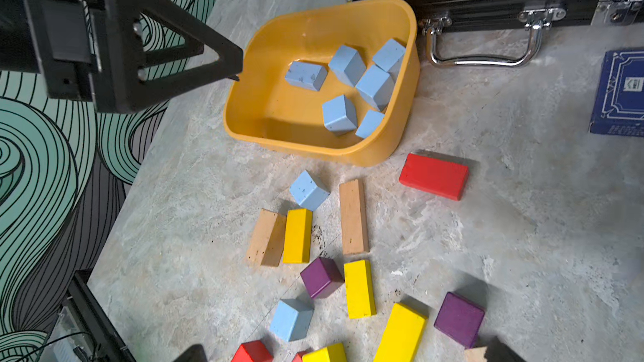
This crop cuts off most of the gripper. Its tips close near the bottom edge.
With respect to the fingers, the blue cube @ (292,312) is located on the left.
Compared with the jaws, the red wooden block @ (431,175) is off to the right.
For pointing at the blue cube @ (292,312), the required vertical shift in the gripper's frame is down.
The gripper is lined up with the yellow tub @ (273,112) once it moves 10.1 cm left and 0.9 cm up.
